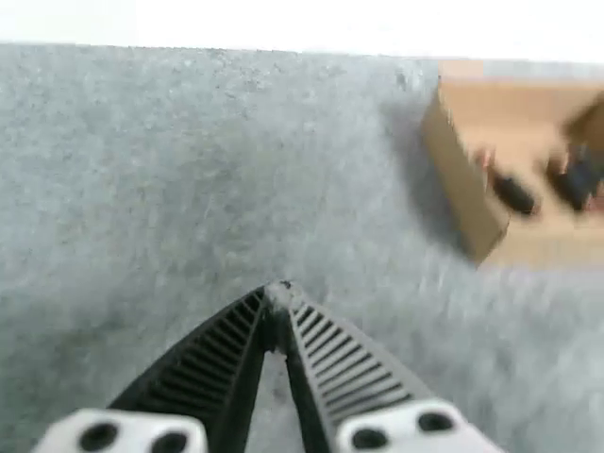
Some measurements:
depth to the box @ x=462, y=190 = 30.3 cm
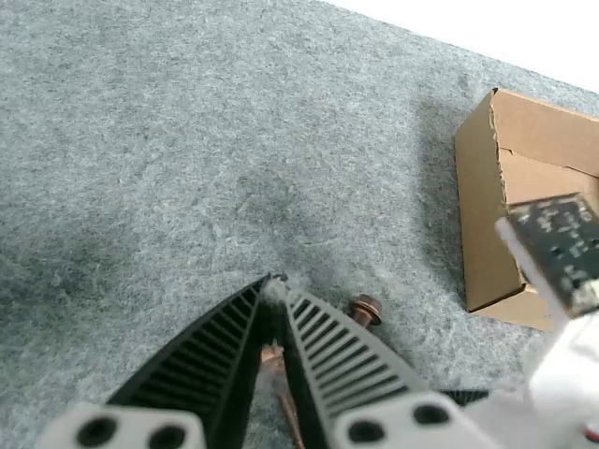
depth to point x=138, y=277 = 22.0 cm
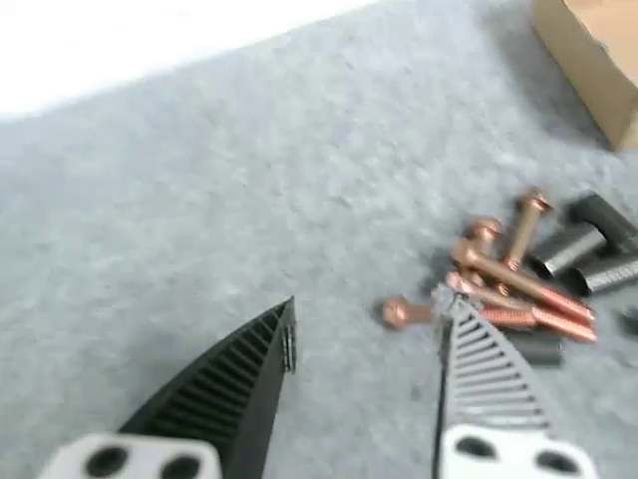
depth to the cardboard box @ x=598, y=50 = 26.0 cm
